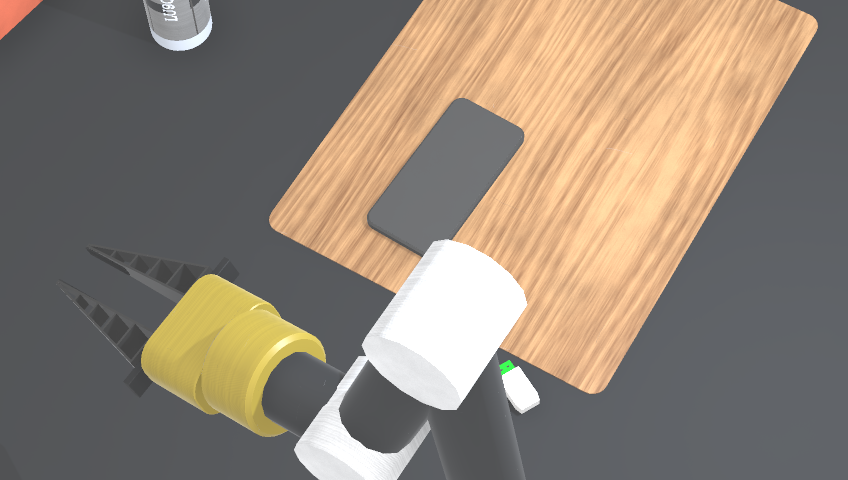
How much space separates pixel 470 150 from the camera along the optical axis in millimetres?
1543

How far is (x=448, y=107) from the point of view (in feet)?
5.134

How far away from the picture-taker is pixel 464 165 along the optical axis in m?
1.537

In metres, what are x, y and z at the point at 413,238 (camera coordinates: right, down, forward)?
(-0.008, -0.001, 1.505)

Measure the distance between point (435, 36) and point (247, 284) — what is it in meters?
0.279

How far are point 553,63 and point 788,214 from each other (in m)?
0.236

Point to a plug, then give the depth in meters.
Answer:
(518, 388), 1.442 meters

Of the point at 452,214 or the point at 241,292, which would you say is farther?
the point at 452,214

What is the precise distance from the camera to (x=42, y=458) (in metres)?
1.430

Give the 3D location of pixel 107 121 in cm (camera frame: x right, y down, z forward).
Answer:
(-26.4, -9.9, 157.3)

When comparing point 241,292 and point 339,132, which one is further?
point 339,132

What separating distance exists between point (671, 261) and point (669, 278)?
0.051 feet

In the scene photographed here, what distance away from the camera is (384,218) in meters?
1.514

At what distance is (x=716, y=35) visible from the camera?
1604mm

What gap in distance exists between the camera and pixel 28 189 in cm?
154.2

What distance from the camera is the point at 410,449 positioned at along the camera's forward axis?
116.2 centimetres

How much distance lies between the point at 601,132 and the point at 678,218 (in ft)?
0.329
